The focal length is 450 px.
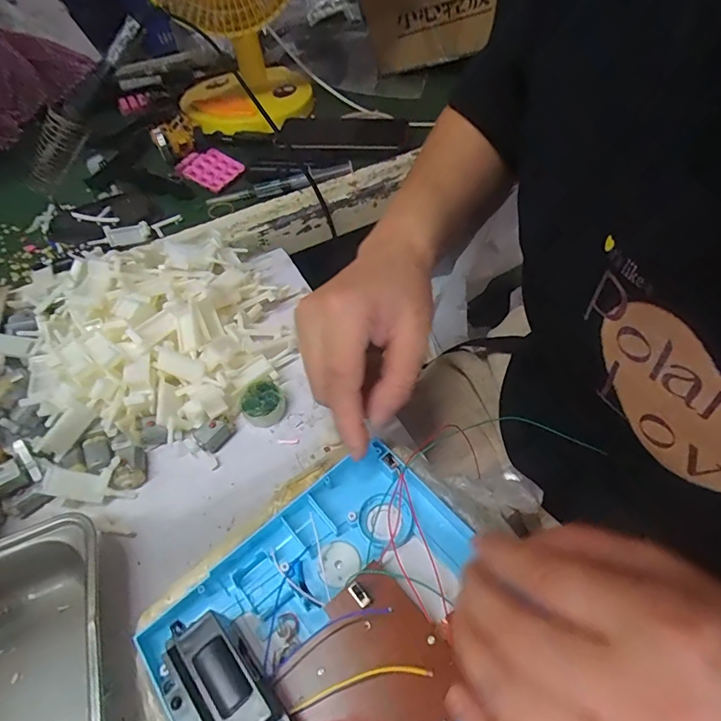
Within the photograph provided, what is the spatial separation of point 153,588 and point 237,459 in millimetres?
92

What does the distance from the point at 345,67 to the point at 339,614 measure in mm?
932

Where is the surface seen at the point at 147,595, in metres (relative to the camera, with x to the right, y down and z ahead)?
(-0.129, 0.142, 0.273)

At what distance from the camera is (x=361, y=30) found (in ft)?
2.83

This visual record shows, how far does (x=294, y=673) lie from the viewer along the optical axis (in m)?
0.21

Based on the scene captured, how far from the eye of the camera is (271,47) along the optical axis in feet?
2.49

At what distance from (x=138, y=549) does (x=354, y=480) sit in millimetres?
148

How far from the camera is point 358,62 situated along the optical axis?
2.892ft

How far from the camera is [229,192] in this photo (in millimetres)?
528

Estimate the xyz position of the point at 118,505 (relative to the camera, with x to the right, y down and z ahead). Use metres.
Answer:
(-0.166, 0.100, 0.309)

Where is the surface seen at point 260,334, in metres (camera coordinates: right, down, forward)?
(-0.086, -0.022, 0.388)

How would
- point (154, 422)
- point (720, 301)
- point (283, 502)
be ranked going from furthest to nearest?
point (154, 422) → point (283, 502) → point (720, 301)

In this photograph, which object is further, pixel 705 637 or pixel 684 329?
pixel 684 329

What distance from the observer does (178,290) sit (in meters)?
0.37

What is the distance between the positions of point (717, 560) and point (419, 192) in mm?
312

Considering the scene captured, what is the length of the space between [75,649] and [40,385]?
0.616 feet

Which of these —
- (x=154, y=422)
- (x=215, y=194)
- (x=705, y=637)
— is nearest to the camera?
(x=705, y=637)

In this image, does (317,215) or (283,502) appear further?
(317,215)

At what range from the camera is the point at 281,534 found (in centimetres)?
25.7

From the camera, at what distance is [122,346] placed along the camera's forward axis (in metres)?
0.34

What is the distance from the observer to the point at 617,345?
214 mm

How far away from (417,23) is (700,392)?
0.70 m

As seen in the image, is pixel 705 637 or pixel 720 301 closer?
pixel 705 637
